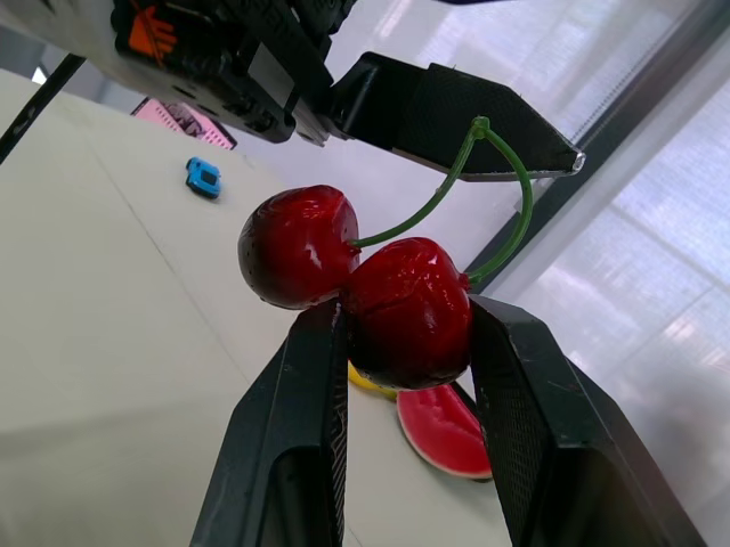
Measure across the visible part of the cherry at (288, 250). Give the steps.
True span ≈ 2.7 cm
Opposite edges: (238, 259), (353, 239)
Apparent span = sqrt((353 - 238)^2 + (259 - 239)^2) = 117 px
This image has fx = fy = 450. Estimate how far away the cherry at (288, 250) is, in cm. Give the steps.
Depth = focal length * true span / apparent span = 450 * 2.7 / 117 = 10.4 cm
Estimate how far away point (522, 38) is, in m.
0.801
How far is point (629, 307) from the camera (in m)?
0.711
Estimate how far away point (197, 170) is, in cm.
59.2
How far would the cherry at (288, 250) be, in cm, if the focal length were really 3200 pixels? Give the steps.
Depth = focal length * true span / apparent span = 3200 * 2.7 / 117 = 73.8 cm
